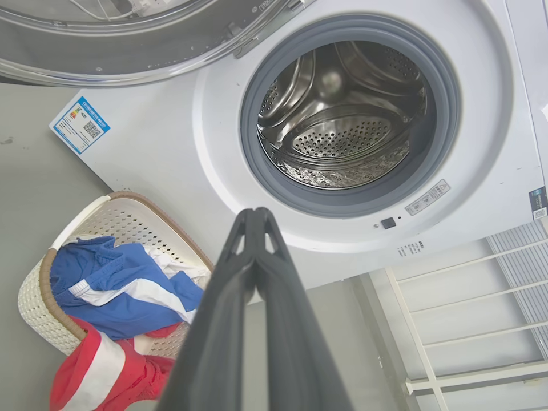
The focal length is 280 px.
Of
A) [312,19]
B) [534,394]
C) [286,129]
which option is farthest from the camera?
[534,394]

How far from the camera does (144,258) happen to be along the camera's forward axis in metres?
0.516

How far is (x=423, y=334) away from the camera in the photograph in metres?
1.859

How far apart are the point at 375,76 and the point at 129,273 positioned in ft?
2.414

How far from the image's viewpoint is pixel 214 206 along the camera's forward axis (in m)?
0.561

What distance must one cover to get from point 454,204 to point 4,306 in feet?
2.409

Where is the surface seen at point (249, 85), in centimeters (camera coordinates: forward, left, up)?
(43.9, 4.0, 19.0)

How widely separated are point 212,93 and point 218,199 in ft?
0.650

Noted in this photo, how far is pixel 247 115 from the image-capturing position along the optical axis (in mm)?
460

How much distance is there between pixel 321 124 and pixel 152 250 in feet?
1.939

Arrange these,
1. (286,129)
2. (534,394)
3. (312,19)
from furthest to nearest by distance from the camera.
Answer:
(534,394) > (286,129) > (312,19)

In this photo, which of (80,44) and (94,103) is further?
(94,103)

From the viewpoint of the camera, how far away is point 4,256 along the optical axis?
40.7 cm

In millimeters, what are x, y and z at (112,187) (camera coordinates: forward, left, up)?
(577, 340, 38)

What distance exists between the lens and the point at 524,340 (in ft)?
5.128

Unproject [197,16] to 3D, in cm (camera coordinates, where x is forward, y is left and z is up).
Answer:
(25.2, 7.2, 17.8)

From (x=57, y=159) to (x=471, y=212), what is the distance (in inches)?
30.76

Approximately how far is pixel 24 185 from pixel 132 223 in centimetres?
19.0

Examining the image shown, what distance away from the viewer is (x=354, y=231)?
57.5cm

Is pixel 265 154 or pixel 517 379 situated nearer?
pixel 265 154

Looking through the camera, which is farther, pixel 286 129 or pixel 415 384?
pixel 415 384

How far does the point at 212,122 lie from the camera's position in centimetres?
47.7

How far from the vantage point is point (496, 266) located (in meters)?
1.681
